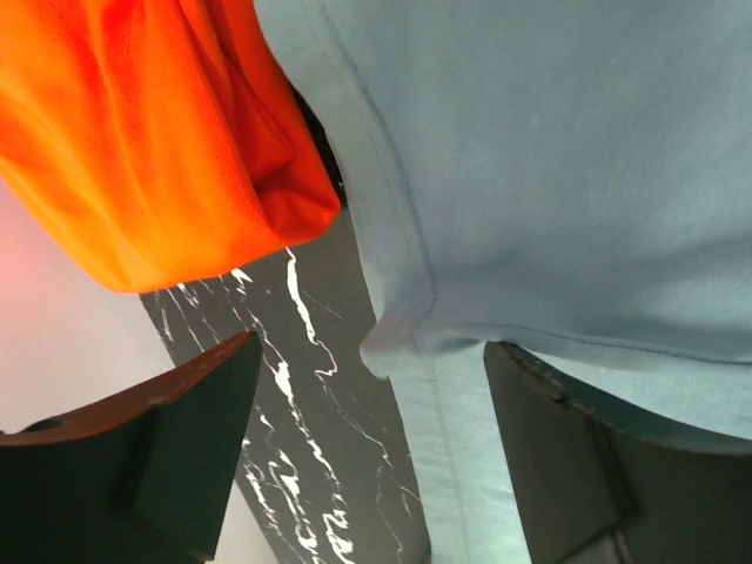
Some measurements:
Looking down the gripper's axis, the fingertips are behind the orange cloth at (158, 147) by 53mm.
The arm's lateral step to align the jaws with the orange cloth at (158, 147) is 73mm to the left.
